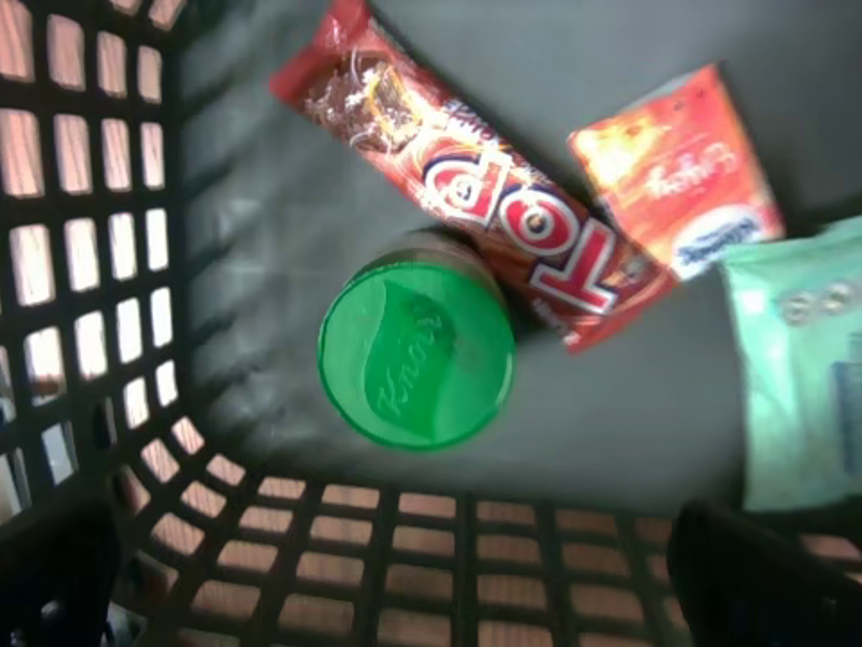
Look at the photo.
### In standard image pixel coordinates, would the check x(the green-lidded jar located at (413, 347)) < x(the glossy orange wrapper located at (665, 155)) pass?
yes

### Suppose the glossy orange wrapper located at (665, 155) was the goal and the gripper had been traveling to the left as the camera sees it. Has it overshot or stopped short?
overshot

